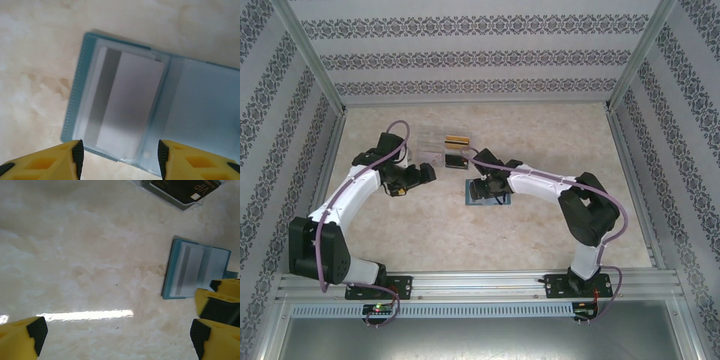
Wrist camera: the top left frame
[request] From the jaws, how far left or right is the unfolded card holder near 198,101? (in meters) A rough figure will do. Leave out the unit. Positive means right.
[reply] 0.06
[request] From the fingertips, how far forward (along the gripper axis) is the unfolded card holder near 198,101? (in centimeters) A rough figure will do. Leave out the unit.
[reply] 3
